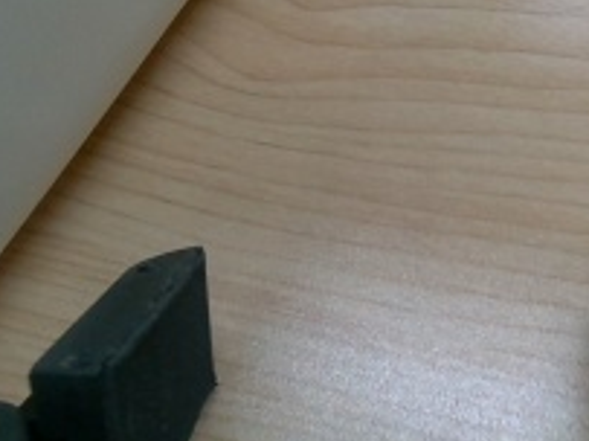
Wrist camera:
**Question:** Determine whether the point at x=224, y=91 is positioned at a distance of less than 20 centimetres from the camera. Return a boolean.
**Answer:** True

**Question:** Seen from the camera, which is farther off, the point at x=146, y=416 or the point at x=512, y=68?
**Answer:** The point at x=512, y=68

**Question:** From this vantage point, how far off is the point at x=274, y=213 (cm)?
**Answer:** 12.3 centimetres

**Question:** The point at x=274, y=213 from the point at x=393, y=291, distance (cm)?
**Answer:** 2.8 centimetres

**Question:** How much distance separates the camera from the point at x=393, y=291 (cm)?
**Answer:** 11.4 centimetres

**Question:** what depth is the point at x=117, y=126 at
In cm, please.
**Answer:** 14.0 centimetres

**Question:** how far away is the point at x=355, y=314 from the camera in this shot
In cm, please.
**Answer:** 11.3 centimetres

